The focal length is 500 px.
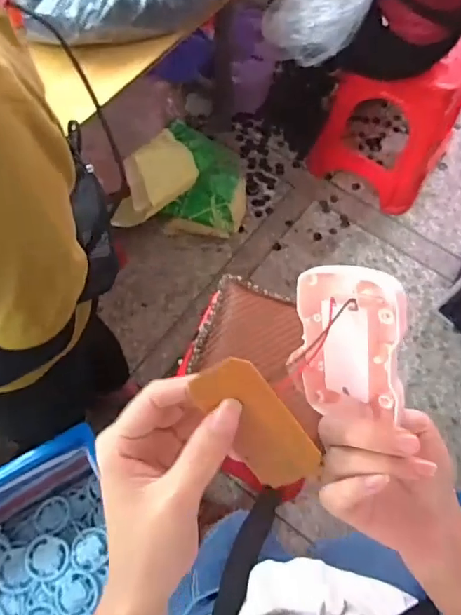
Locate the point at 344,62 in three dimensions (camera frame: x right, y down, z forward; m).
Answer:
(0.335, -0.718, 1.472)

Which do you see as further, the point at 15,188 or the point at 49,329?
the point at 49,329

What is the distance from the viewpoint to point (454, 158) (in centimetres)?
182.0

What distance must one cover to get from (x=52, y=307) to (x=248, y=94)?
1.643 metres

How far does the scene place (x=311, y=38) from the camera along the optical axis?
116.7 cm

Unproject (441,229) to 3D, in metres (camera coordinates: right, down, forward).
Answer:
(0.741, -0.275, 1.774)

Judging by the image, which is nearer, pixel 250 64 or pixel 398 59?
pixel 398 59

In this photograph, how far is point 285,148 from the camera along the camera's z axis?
72.61 inches

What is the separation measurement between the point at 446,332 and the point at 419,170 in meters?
0.529

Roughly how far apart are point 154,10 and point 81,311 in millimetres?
608

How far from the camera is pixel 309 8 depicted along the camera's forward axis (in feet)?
3.735

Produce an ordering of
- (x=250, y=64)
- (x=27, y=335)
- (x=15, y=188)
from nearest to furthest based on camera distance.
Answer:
(x=15, y=188)
(x=27, y=335)
(x=250, y=64)

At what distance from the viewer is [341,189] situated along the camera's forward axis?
1777 mm

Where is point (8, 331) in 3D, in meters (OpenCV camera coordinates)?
(-0.217, 0.023, 0.481)

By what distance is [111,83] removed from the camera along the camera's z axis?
1033 millimetres

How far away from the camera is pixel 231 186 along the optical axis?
1.581m

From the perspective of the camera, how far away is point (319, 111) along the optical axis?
70.71 inches

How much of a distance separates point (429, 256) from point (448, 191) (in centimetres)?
29.2

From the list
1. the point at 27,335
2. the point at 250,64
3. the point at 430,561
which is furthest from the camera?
the point at 250,64

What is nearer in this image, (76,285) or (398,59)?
(76,285)

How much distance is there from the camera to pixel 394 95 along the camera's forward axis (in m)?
1.477

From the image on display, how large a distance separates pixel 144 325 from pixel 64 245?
3.784 ft

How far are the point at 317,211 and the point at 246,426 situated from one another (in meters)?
1.581
